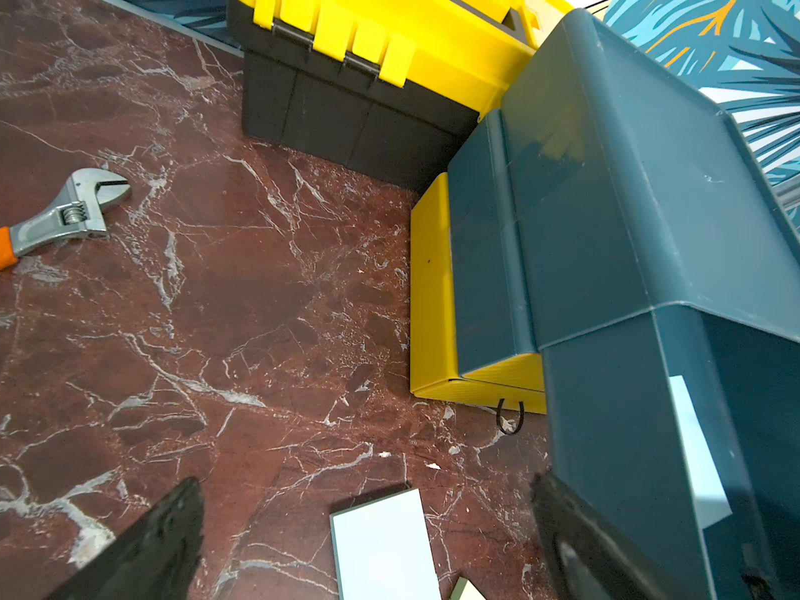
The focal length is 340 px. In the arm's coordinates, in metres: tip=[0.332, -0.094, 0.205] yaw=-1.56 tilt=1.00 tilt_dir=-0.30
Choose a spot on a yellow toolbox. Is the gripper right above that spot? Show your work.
Yellow toolbox: at (447, 44)
Where the gripper would land: (259, 481)
Error right in the image ~ 0.077 m
Error up in the image ~ 0.288 m
Image right, in the arm's axes = (cos(yaw), sin(yaw)) = (cos(-1.56), sin(-1.56)) = (0.011, -1.000)
Image up, in the arm's axes = (-sin(yaw), cos(yaw)) = (1.000, 0.011)
Move = error right * image right + error up * image up = 0.077 * (0.011, -1.000) + 0.288 * (1.000, 0.011) = (0.289, -0.074) m
Target = tip + move = (0.332, -0.094) + (0.289, -0.074) = (0.621, -0.168) m
Distance to move = sqrt(0.289**2 + (-0.074)**2) = 0.298 m
Lined up (within 0.02 m)? 0.298 >= 0.02, so no
